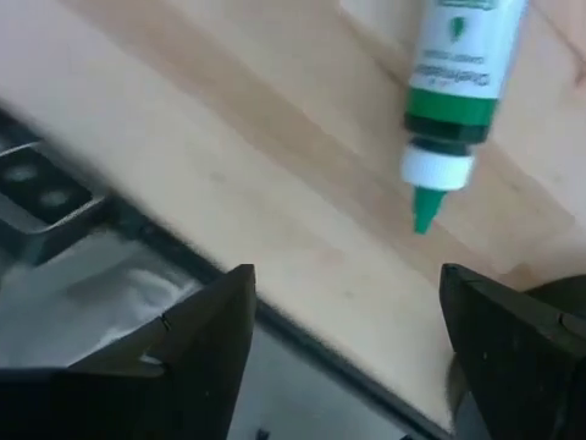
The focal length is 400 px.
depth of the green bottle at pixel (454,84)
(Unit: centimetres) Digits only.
13.2
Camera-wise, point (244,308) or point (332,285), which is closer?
point (244,308)
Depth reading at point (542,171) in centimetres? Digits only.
16.9
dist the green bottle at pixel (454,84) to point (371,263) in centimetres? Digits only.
10.1
